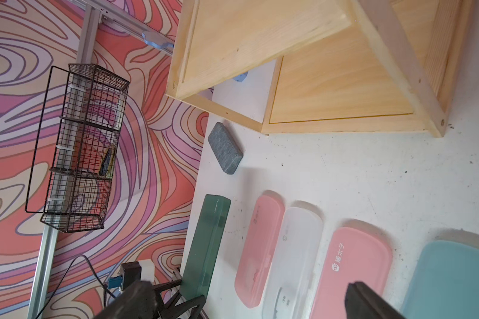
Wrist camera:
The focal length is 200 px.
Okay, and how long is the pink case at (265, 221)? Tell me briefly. around 21.9 centimeters
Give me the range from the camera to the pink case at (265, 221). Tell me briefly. It's roughly 42.4 centimeters from the lens.
